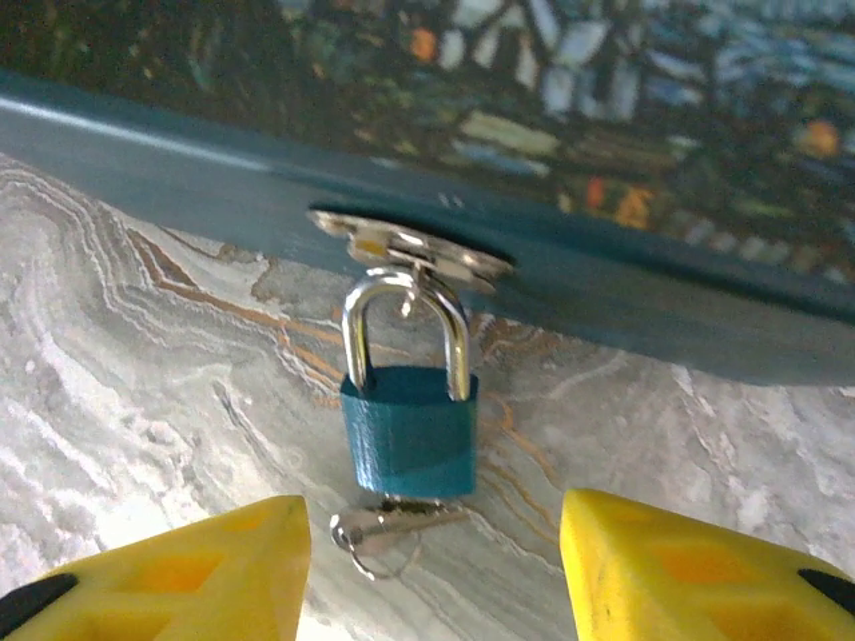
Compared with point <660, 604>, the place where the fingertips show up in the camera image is higher.
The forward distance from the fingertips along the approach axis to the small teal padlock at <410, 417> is 0.8 cm.
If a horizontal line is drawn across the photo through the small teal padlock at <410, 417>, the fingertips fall below it.
